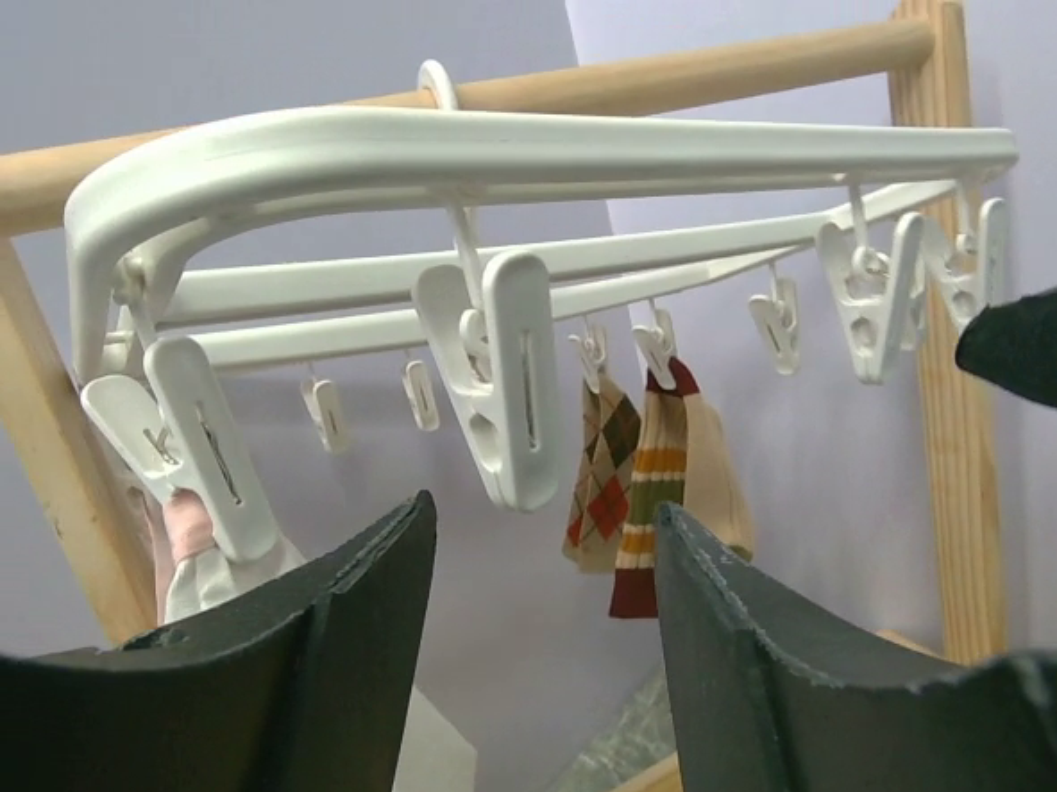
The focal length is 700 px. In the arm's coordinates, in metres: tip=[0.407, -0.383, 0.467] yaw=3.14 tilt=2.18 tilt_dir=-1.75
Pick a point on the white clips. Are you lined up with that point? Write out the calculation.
White clips: pixel (510, 385)
Going straight down, the gripper lands at: (542, 516)
Error right in the image ≈ 0.001 m
Error up in the image ≈ -0.007 m (as if seen from straight overhead; perspective puts the point's pixel above the landing spot)
Image right, in the arm's axes = (cos(yaw), sin(yaw)) = (cos(3.14), sin(3.14)) = (-1.000, 0.002)
Image up, in the arm's axes = (-sin(yaw), cos(yaw)) = (-0.002, -1.000)
Move = error right × image right + error up × image up = 0.001 × (-1.000, 0.002) + (-0.007) × (-0.002, -1.000) = (-0.001, 0.007) m
Target = tip + move = (0.407, -0.383) + (-0.001, 0.007) = (0.406, -0.376) m
Length of the move = √((-0.001)² + 0.007²) = 0.007 m
Lined up (within 0.02 m)? 0.007 < 0.02, so yes
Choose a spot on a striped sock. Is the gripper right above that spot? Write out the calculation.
Striped sock: pixel (653, 483)
Going straight down, the gripper lands at: (542, 516)
Error right in the image ≈ 0.035 m
Error up in the image ≈ 0.326 m
Image right, in the arm's axes = (cos(yaw), sin(yaw)) = (cos(3.14), sin(3.14)) = (-1.000, 0.002)
Image up, in the arm's axes = (-sin(yaw), cos(yaw)) = (-0.002, -1.000)
Move = error right × image right + error up × image up = 0.035 × (-1.000, 0.002) + 0.326 × (-0.002, -1.000) = (-0.036, -0.326) m
Target = tip + move = (0.407, -0.383) + (-0.036, -0.326) = (0.371, -0.709) m
Length of the move = √((-0.036)² + (-0.326)²) = 0.328 m
Lined up (within 0.02 m)? 0.328 ≥ 0.02, so no
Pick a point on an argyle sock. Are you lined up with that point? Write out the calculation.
Argyle sock: pixel (605, 474)
Going straight down, the gripper lands at: (542, 516)
Error right in the image ≈ 0.002 m
Error up in the image ≈ 0.389 m
Image right, in the arm's axes = (cos(yaw), sin(yaw)) = (cos(3.14), sin(3.14)) = (-1.000, 0.002)
Image up, in the arm's axes = (-sin(yaw), cos(yaw)) = (-0.002, -1.000)
Move = error right × image right + error up × image up = 0.002 × (-1.000, 0.002) + 0.389 × (-0.002, -1.000) = (-0.003, -0.389) m
Target = tip + move = (0.407, -0.383) + (-0.003, -0.389) = (0.404, -0.772) m
Length of the move = √((-0.003)² + (-0.389)²) = 0.389 m
Lined up (within 0.02 m)? 0.389 ≥ 0.02, so no
